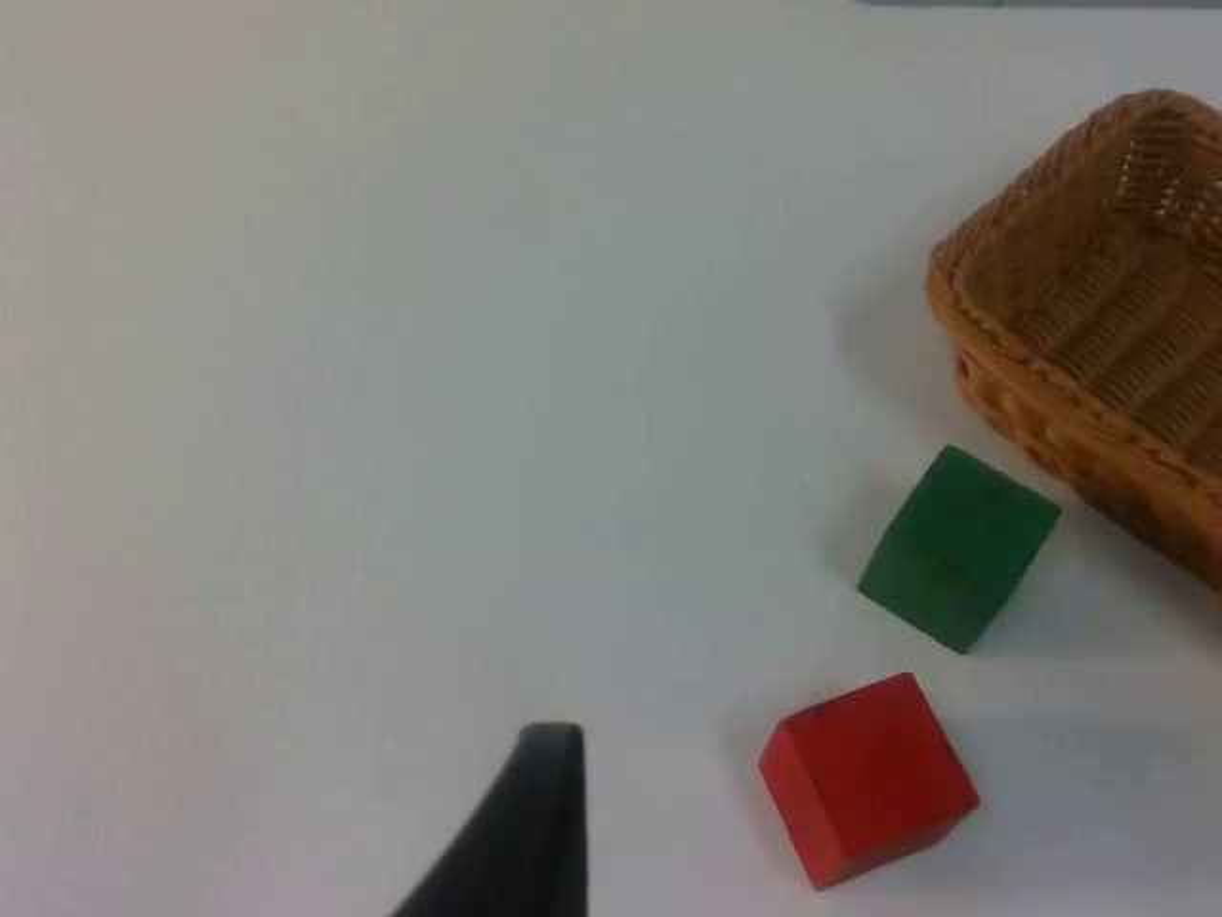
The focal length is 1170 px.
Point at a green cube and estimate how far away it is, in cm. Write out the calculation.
Pixel: (965, 535)
Edges: (911, 623), (1002, 474)
Apparent span = sqrt((1002 - 911)^2 + (623 - 474)^2) = 175 px
Physical span: about 6.6 cm
Distance = focal length * physical span / apparent span = 1170 * 6.6 / 175 = 44.1 cm
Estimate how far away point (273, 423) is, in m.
0.49
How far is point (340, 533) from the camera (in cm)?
46.8
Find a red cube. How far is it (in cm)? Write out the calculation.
Pixel: (867, 782)
Edges: (781, 816), (948, 740)
Apparent span = sqrt((948 - 781)^2 + (816 - 740)^2) = 183 px
Physical span: about 6.4 cm
Distance = focal length * physical span / apparent span = 1170 * 6.4 / 183 = 40.9 cm
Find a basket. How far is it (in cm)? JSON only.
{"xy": [1075, 295], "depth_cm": 54.1}
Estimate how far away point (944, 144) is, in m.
0.61
